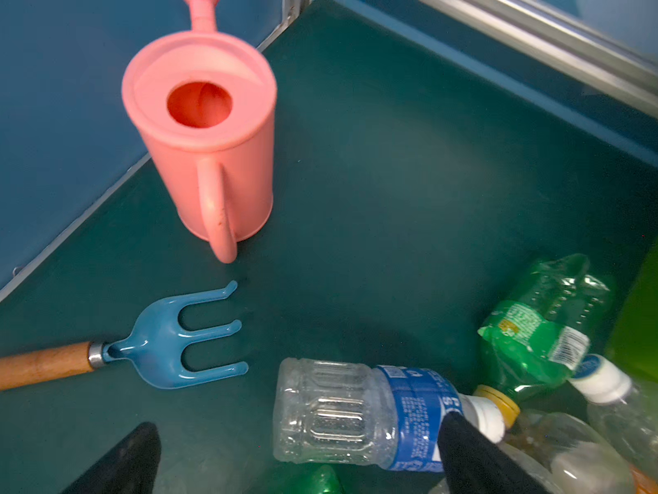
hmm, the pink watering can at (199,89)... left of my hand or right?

left

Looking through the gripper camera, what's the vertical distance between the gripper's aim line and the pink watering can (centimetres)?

10.6 cm up

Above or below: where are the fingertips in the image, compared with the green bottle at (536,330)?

below

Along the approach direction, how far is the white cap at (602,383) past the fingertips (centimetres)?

9.0 cm

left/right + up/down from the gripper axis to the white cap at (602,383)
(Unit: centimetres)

24.1 cm to the right / 7.8 cm down

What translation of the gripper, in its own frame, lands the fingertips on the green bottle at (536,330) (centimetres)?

20.5 cm to the right / 5.5 cm down / 12.1 cm forward

